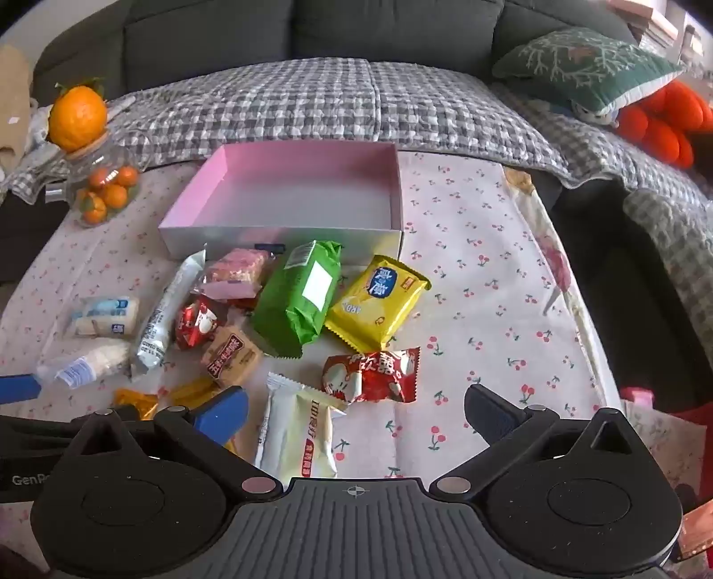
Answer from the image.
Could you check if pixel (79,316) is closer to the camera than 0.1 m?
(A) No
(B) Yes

(A) No

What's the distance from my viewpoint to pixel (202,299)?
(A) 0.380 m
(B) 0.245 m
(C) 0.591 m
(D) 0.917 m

(B) 0.245 m

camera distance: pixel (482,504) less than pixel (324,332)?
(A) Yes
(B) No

(A) Yes

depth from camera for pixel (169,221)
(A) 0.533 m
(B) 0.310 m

(B) 0.310 m

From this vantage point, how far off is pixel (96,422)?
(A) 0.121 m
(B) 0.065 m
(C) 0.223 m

(B) 0.065 m

